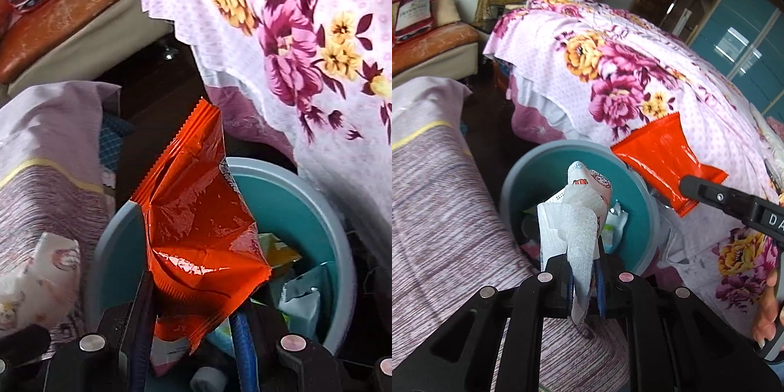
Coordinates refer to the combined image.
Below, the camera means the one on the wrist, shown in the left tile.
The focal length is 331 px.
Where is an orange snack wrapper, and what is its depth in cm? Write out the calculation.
Position in the image: (198, 240)
Endpoints: (146, 233), (252, 215)
Size in the image = √((252 - 146)² + (233 - 215)²) = 108 px
Real size ≈ 4.0 cm
Depth = focal length × real size / size in the image = 331 × 4.0 / 108 = 12.3 cm
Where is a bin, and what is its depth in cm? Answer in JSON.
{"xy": [346, 261], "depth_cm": 21.6}
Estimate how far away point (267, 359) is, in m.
0.078
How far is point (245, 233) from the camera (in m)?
0.117
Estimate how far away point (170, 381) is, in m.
0.281
